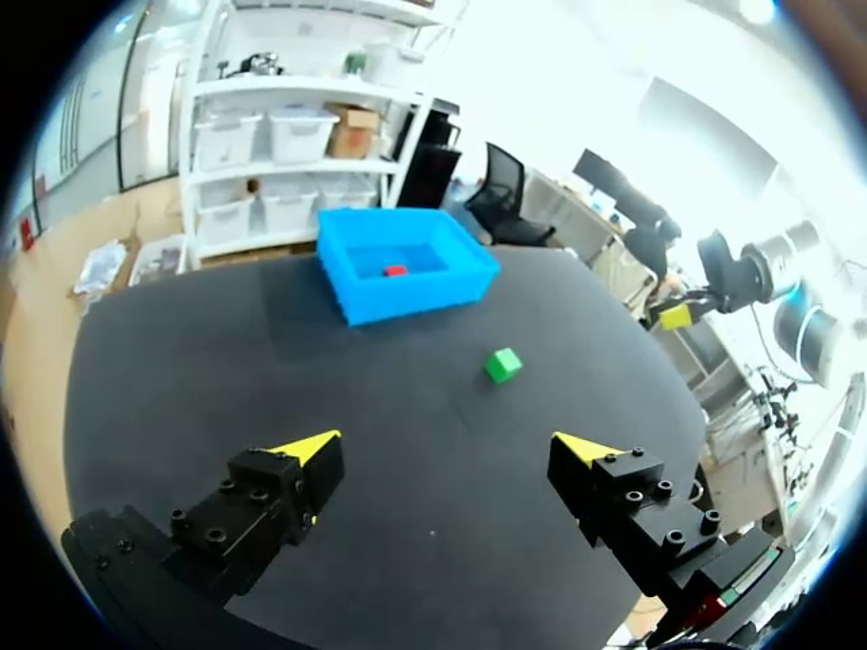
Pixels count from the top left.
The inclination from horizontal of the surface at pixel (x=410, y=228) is 86 deg.
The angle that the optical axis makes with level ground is 42 deg.
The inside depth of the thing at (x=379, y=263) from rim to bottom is 6.7 cm.
